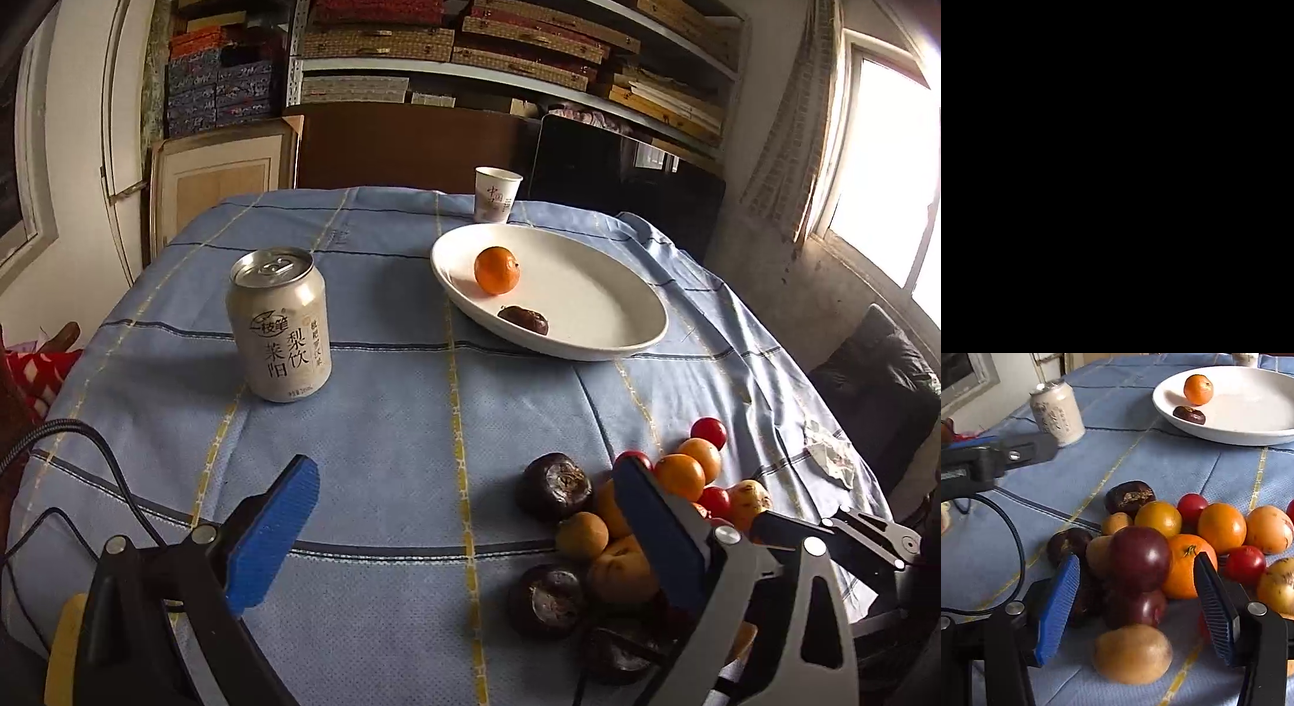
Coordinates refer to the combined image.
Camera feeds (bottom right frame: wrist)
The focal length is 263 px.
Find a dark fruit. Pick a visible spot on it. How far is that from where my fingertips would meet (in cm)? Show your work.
Where the fingertips would meet: at (1139, 564), depth ≈ 12.9 cm
Dark fruit: at (1189, 415), depth ≈ 29.8 cm
Ahead = object depth - fingertip depth = 29.8 - 12.9 = 16.9 cm
Right of the fingertips ≈ 6.1 cm
Down from the fingertips ≈ -12.7 cm
Straight-line distance = sqrt(ahead^2 + right^2 + down^2) = sqrt(16.9^2 + 6.1^2 + (-12.7)^2) = 22.0 cm
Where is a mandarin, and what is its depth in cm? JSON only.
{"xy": [1198, 388], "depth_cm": 33.2}
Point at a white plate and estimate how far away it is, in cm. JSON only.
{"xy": [1285, 431], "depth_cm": 23.5}
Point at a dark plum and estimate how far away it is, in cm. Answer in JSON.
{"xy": [1139, 558], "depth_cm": 13.1}
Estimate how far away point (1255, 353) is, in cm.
45.9
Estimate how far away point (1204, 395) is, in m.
0.334
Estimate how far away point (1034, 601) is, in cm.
7.7
